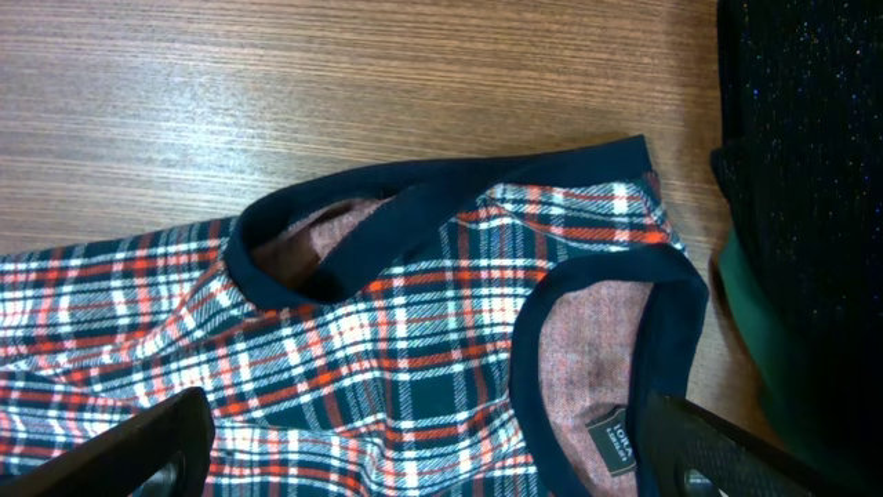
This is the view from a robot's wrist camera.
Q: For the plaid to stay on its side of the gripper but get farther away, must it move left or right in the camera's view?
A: left
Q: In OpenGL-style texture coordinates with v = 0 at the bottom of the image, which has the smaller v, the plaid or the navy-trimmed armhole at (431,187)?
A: the plaid
